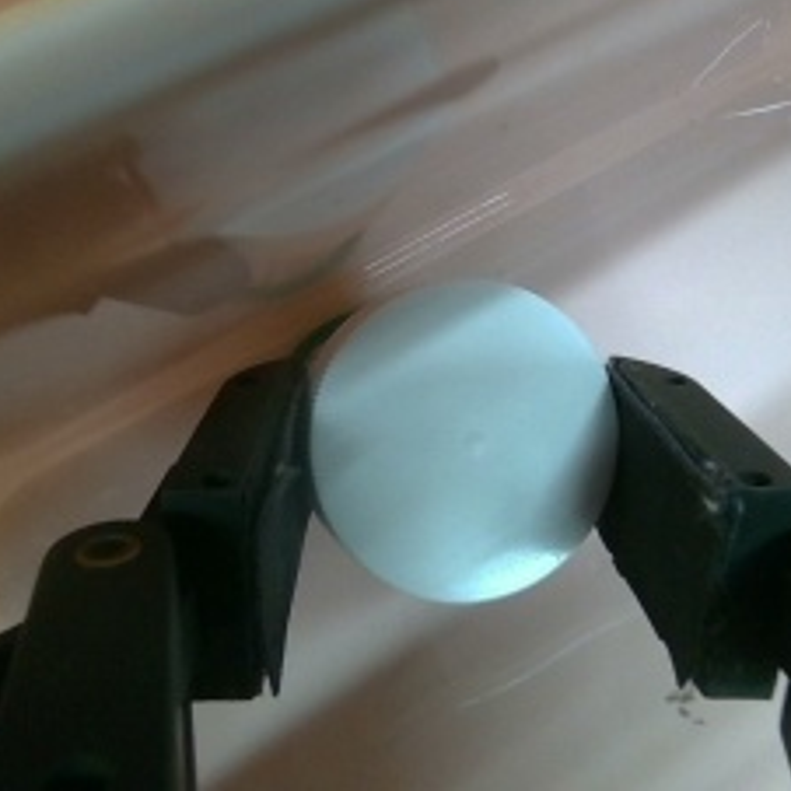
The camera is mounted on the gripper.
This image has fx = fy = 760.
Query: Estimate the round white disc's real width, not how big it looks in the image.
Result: 3.8cm, roughly.
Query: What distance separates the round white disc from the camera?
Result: Its depth is about 9.2cm.
